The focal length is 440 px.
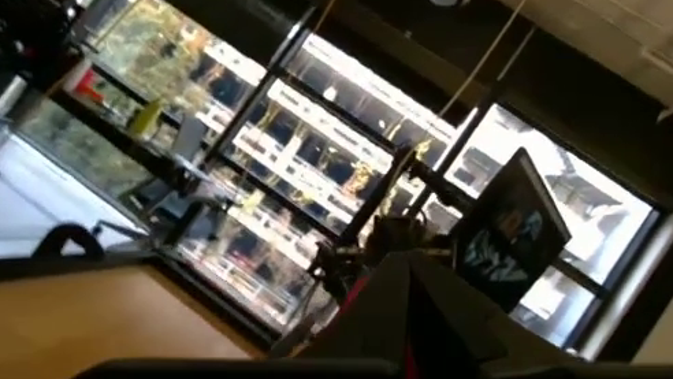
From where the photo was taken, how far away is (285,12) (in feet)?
12.00

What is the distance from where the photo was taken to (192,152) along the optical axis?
10.075ft

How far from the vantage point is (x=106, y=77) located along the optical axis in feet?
12.35

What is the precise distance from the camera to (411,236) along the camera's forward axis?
61.5 centimetres

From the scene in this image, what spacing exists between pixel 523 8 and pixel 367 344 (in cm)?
381.6

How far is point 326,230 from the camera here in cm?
355.1

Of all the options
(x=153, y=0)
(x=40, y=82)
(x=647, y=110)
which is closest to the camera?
(x=40, y=82)

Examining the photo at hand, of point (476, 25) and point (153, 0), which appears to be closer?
point (476, 25)

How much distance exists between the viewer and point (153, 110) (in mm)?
2437

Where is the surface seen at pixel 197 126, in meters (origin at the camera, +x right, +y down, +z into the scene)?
(-0.958, -0.436, 3.131)

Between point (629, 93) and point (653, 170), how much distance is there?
2.018 ft

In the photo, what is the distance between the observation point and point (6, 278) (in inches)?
19.71

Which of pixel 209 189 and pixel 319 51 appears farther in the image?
pixel 319 51

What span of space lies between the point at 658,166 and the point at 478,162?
4.421 feet

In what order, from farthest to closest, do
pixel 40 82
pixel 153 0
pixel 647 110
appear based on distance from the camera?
pixel 153 0 → pixel 647 110 → pixel 40 82

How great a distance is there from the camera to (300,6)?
11.973 ft

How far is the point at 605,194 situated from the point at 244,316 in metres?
3.54

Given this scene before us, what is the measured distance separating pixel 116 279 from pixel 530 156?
0.91m

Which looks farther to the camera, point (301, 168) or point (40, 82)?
point (301, 168)

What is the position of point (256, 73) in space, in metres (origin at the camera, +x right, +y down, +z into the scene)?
(-0.649, -0.951, 3.667)

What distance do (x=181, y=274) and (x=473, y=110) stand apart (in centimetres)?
303.2

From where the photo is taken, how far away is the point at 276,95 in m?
3.65

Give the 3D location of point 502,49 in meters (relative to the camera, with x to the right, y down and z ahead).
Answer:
(1.311, -1.100, 3.413)
